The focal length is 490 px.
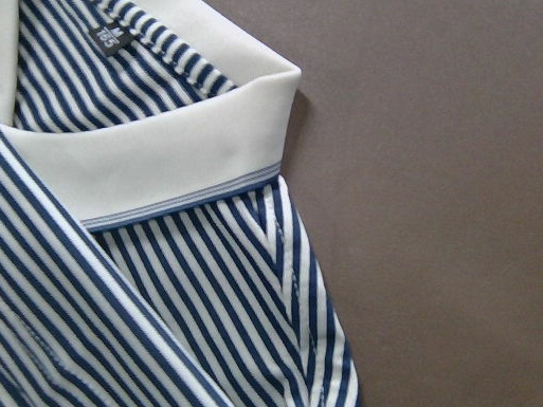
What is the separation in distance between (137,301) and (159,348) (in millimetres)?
19

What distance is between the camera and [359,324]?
0.553ft

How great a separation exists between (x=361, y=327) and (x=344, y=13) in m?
0.122

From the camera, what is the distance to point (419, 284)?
16.8cm

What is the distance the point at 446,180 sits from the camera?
17.4 centimetres

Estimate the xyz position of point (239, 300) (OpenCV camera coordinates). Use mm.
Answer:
(-11, 35, 176)

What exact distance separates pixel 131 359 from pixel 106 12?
5.58 inches

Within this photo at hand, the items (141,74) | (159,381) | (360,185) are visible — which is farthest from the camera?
(141,74)

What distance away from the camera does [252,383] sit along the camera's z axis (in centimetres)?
16.8

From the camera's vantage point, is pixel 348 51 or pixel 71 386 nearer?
pixel 71 386

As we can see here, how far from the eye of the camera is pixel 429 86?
18.3 cm

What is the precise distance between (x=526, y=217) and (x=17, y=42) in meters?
0.217

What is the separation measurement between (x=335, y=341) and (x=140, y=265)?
0.077 metres

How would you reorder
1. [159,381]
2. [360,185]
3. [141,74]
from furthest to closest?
[141,74]
[360,185]
[159,381]

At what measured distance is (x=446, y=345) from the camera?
0.162 meters

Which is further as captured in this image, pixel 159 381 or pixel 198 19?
pixel 198 19

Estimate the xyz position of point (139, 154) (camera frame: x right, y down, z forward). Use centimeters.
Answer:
(-5.1, -1.9, 19.1)

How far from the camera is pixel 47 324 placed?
17.3cm

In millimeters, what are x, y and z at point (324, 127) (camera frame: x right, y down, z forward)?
(20, -29, 187)

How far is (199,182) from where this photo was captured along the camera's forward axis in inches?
7.22

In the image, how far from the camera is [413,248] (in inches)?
6.73

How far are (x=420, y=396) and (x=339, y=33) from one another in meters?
0.137

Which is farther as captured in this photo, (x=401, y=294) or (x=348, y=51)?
(x=348, y=51)
